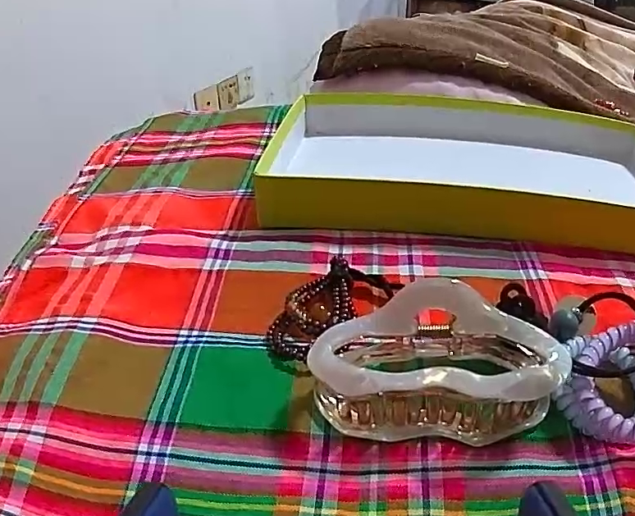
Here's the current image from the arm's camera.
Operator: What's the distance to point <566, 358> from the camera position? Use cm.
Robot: Roughly 15.6 cm
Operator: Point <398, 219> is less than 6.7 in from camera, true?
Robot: No
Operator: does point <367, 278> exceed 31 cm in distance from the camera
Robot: No
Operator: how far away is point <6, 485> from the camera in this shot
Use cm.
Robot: Roughly 15.8 cm
